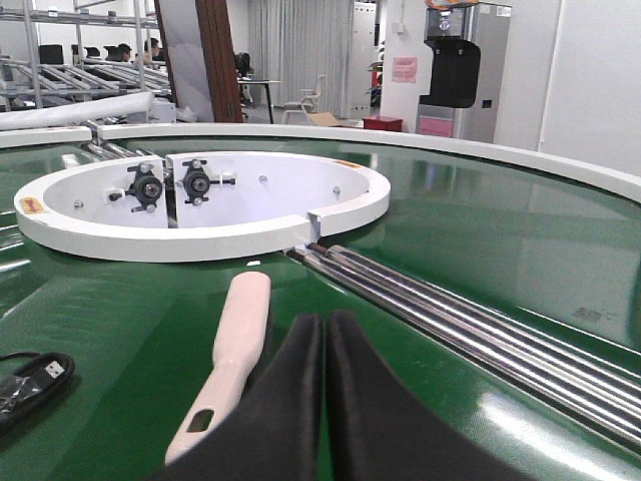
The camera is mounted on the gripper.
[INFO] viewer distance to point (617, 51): 10.0 ft
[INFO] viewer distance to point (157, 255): 2.0 ft
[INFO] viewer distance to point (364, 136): 5.4 ft
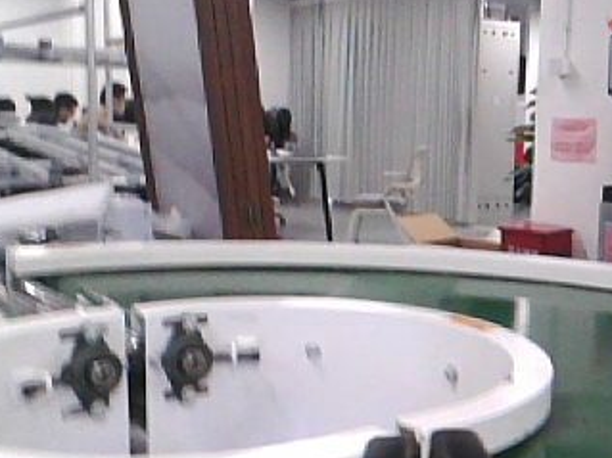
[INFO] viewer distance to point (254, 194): 7.2 ft
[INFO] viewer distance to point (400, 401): 3.7 ft
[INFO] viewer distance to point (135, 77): 8.2 ft
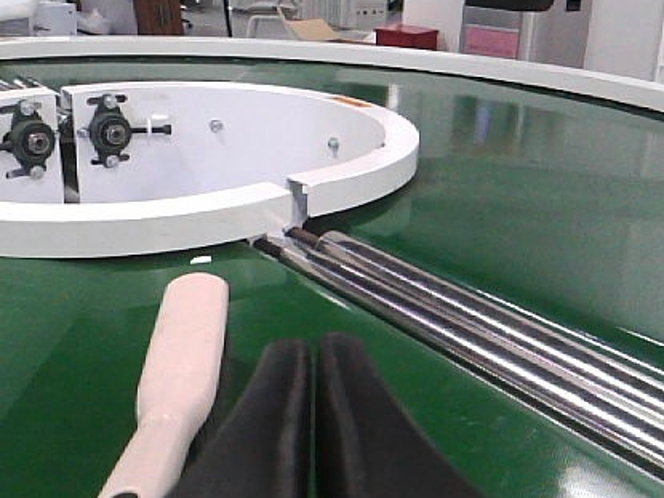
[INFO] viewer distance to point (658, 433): 1.5 ft
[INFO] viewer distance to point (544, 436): 1.5 ft
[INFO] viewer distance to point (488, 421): 1.5 ft
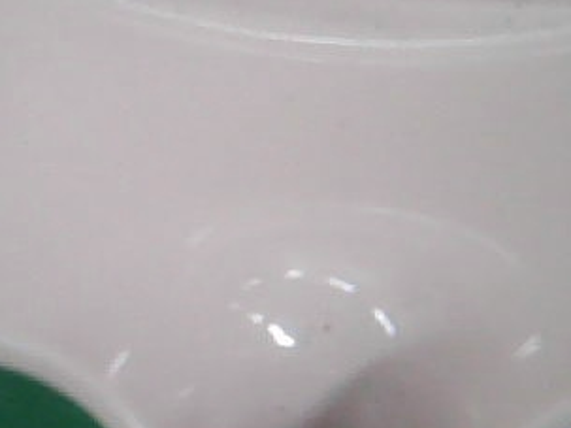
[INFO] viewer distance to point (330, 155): 0.4 ft
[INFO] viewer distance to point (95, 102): 0.4 ft
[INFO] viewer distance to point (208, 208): 0.4 ft
